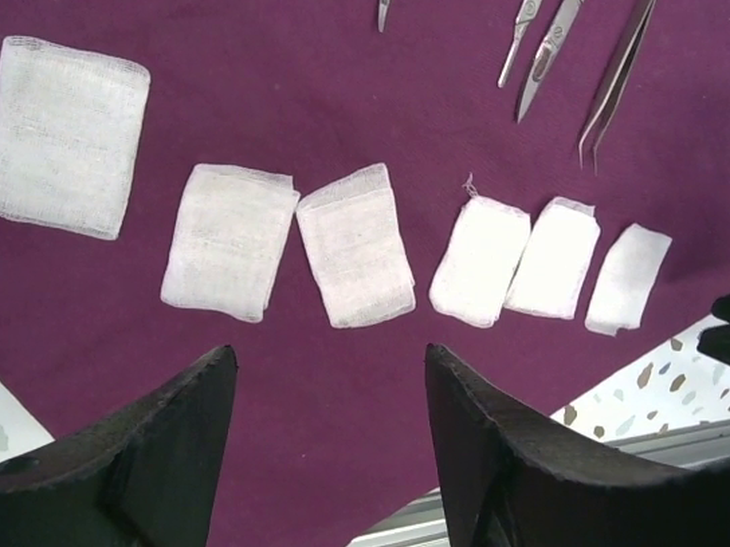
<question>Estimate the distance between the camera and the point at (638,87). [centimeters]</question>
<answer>28.4 cm</answer>
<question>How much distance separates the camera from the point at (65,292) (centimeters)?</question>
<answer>21.4 cm</answer>
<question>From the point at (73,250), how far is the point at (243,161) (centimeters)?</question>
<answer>7.8 cm</answer>
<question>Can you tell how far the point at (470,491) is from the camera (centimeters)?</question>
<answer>9.7 cm</answer>
